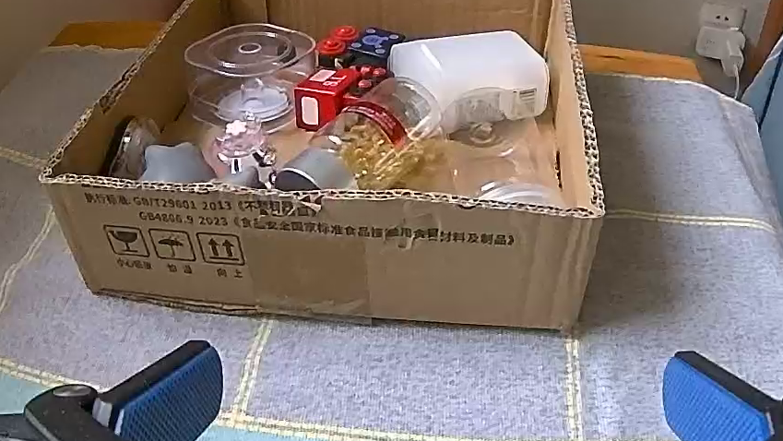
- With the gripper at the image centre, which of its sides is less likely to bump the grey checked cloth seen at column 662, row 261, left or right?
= left
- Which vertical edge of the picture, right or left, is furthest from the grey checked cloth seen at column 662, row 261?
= left
